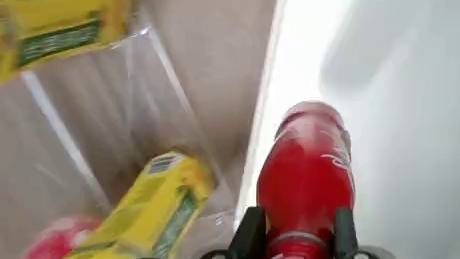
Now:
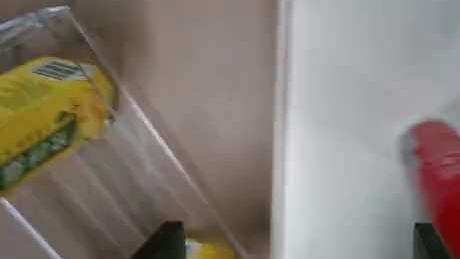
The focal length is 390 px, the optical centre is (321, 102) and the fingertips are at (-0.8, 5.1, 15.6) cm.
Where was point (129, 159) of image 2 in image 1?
[135, 72]
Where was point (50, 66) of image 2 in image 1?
out of view
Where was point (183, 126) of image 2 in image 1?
[186, 51]
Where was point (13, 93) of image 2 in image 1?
out of view
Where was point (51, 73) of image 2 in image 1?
out of view
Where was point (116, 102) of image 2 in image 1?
[134, 18]
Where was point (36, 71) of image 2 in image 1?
out of view
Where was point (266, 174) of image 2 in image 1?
[250, 106]
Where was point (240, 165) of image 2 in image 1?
[229, 94]
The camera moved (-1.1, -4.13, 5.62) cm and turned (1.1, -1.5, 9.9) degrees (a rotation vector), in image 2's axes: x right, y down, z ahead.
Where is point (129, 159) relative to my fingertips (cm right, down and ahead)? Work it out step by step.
In image 1: (135, 72)
Lens distortion: small
Without the rotation = (135, 72) rotated by (-1.1, 1.5, -9.9) degrees = (146, 111)
Shift in y = 111 - 159 = -48 px
Pixels from centre = 111 - 102 = 9 px
Depth = (focal length * move down - pixels from centre * move ahead) / shift = (390 * (-4.13) - 9 * 5.62) / (-48) = (-1610.7 - 50.58) / (-48) = -1661.28 / (-48) = 34.6 cm
Right of the camera ~ -17.2 cm
Down from the camera ~ 5.1 cm
Offset = (right, down, depth) - fingertips = (-17.2, 5.1, 34.6) - (-0.8, 5.1, 15.6) = (-16.4, 0.0, 19.0) cm
Between the fingers? no
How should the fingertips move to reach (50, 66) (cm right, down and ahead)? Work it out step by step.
In image 1: out of view, so can't triangulate
Depth by eye ~ 28.1 cm
Right of the camera ~ -19.8 cm
Down from the camera ~ -2.6 cm
Offset = (right, down, depth) - fingertips = (-19.8, -2.6, 28.1) - (-0.8, 5.1, 15.6) = (-19.0, -7.7, 12.5) cm
Between the fingers? no
